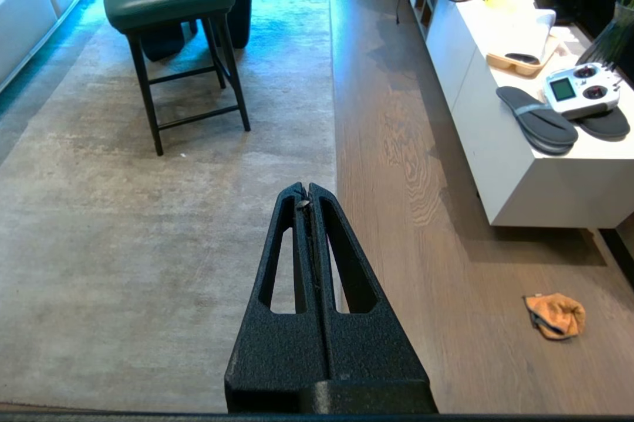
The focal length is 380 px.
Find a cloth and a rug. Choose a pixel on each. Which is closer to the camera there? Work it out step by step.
Cloth: pixel (557, 312), depth ≈ 108.7 cm
Rug: pixel (80, 241), depth ≈ 137.1 cm
Comparison: 108.7 < 137.1
Closer: cloth
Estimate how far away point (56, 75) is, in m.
2.089
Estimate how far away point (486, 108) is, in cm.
124.6
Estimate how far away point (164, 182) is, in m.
1.534
